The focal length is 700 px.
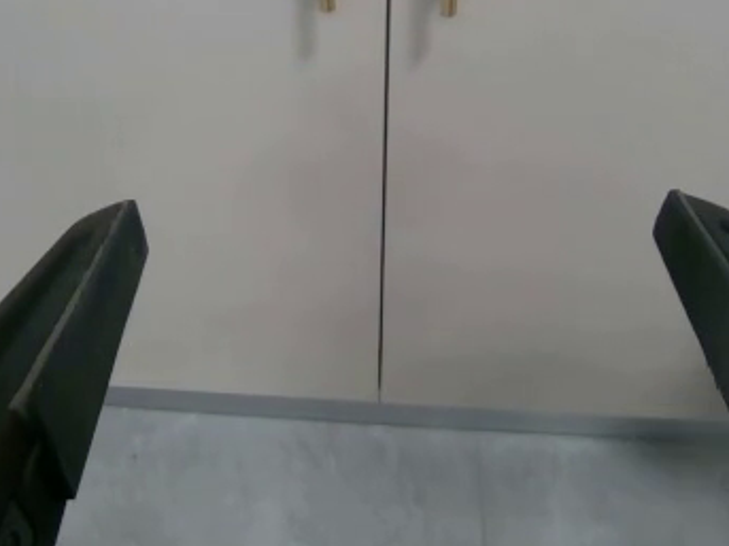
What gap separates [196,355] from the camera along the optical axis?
715 millimetres

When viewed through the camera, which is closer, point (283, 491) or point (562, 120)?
point (562, 120)

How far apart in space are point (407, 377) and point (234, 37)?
38.7 centimetres

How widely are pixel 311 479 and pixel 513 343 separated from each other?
29.0cm

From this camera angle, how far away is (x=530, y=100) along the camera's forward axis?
0.50m

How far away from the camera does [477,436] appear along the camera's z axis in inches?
32.90

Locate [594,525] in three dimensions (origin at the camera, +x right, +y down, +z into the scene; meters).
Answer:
(0.247, 0.274, 0.756)

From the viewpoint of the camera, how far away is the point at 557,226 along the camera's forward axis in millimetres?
577

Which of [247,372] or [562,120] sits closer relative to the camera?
[562,120]

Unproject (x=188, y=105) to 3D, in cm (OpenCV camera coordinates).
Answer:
(-13.6, -12.8, 52.4)

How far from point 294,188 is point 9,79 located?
0.767 ft

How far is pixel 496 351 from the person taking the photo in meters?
0.69

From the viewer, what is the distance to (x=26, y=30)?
1.609ft

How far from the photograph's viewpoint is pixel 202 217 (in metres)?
0.60

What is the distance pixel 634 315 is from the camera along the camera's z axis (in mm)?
640

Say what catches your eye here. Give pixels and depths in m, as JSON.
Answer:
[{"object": "cabinet doors", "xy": [387, 113], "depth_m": 0.520}]

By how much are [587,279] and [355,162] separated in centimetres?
23.4
